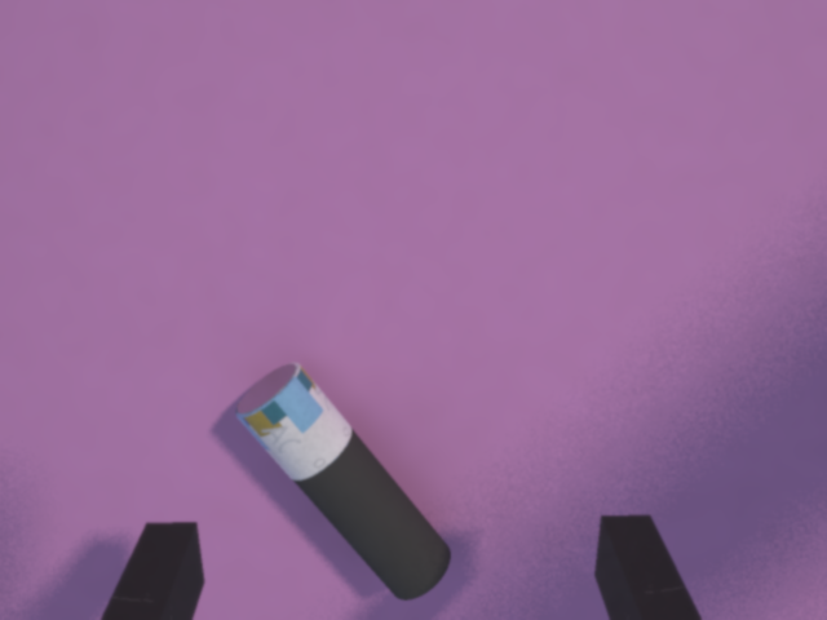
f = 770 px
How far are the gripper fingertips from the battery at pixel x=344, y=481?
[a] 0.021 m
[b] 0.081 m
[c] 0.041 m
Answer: a
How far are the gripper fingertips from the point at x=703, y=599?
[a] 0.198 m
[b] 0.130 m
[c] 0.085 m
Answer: c
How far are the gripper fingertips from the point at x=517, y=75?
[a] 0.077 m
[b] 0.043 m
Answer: a
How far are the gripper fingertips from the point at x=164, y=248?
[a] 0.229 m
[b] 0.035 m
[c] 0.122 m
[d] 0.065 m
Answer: d
